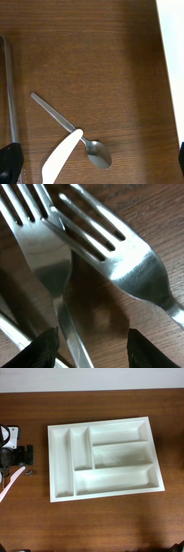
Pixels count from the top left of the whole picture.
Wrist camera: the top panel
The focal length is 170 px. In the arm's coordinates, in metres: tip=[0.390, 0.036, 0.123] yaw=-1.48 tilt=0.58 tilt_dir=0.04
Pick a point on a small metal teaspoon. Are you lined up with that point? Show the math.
Small metal teaspoon: pixel (71, 130)
Going straight down, the gripper lands at: (98, 128)
Gap right in the picture ≈ -0.036 m
Gap up in the picture ≈ -0.002 m
Picture right, in the arm's axes = (cos(yaw), sin(yaw)) = (cos(-1.48), sin(-1.48)) = (0.091, -0.996)
Picture up, in the arm's axes = (-sin(yaw), cos(yaw)) = (0.996, 0.091)
Move = gap right × picture right + gap up × picture up = -0.036 × (0.091, -0.996) + (-0.002) × (0.996, 0.091) = (-0.005, 0.036) m
New position = tip + move = (0.390, 0.036) + (-0.005, 0.036) = (0.385, 0.072) m
Distance to move = √((-0.005)² + 0.036²) = 0.036 m
Lined up (within 0.02 m)? 0.036 ≥ 0.02, so no
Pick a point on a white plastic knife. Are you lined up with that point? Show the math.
White plastic knife: pixel (61, 158)
Going straight down, the gripper lands at: (98, 128)
Gap right in the picture ≈ -0.049 m
Gap up in the picture ≈ -0.039 m
Picture right, in the arm's axes = (cos(yaw), sin(yaw)) = (cos(-1.48), sin(-1.48)) = (0.091, -0.996)
Picture up, in the arm's axes = (-sin(yaw), cos(yaw)) = (0.996, 0.091)
Move = gap right × picture right + gap up × picture up = -0.049 × (0.091, -0.996) + (-0.039) × (0.996, 0.091) = (-0.043, 0.045) m
New position = tip + move = (0.390, 0.036) + (-0.043, 0.045) = (0.347, 0.081) m
Distance to move = √((-0.043)² + 0.045²) = 0.062 m
Lined up (within 0.02 m)? 0.062 ≥ 0.02, so no
